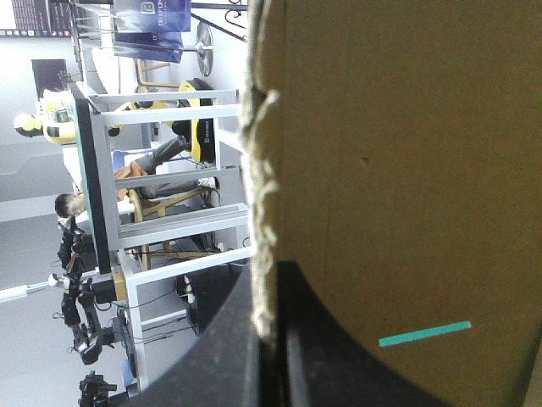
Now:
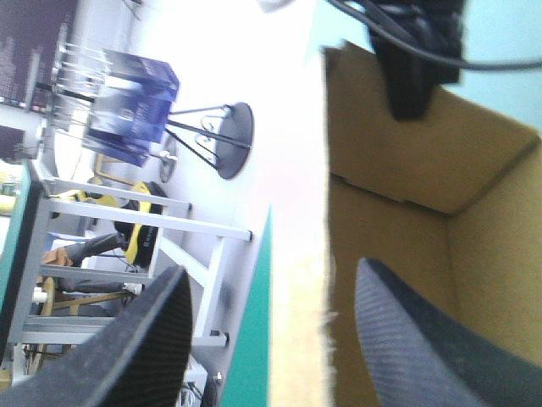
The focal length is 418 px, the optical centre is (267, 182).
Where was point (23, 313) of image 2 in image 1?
[114, 224]
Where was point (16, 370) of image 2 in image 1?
[126, 271]
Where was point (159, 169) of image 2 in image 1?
[199, 63]
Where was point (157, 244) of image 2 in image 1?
[217, 137]
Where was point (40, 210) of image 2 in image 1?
[94, 126]
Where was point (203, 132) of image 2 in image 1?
[232, 7]
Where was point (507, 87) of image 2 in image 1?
out of view
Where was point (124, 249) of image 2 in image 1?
[189, 150]
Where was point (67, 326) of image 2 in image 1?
[159, 226]
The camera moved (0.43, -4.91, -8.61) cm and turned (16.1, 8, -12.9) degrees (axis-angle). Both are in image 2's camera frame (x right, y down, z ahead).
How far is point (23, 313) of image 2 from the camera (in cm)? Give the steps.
In image 1: (114, 224)
Lens distortion: small
Corrected for the turn = (114, 224) rotated by (-16.1, -8, 12.9) degrees = (11, 307)
Parallax in x = 11 - 23 = -12 px
Pixels from centre = 11 - 267 = -256 px
Depth = (focal length * move right - pixels from centre * move ahead) / parallax = (418 * 0.43 - (-256) * (-8.61)) / (-12) = (179.74 - 2204.16) / (-12) = -2024.42 / (-12) = 168.7 cm
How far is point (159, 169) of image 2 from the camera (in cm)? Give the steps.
In image 1: (199, 63)
Lens distortion: small
Corrected for the turn = (199, 63) rotated by (-16.1, -8, 12.9) degrees = (157, 163)
Parallax in y = 163 - 169 = -6 px, too small to triangulate
Depth by eye ~ 378.4 cm
